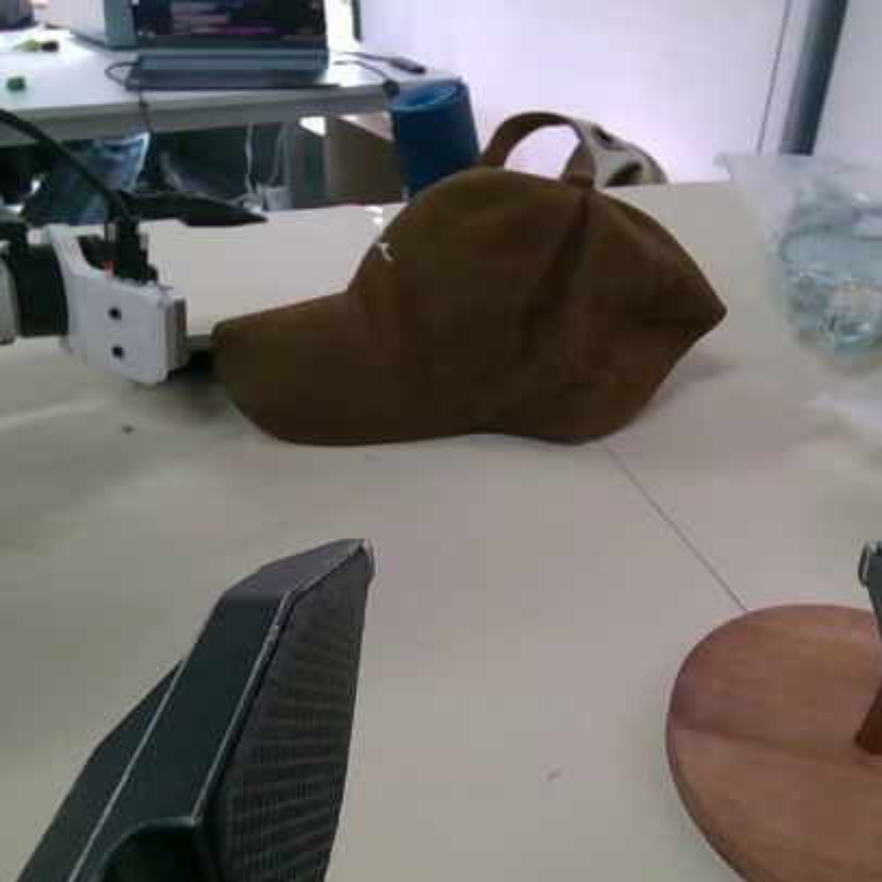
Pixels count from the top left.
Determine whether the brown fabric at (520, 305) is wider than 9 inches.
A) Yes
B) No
B)
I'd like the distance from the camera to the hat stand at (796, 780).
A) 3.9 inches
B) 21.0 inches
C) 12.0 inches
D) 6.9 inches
C)
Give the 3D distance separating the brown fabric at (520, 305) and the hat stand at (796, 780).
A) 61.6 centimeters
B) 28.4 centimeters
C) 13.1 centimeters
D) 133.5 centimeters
B)
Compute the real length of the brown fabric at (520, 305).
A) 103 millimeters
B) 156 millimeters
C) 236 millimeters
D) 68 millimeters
C)
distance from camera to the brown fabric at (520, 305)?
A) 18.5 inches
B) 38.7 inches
A)
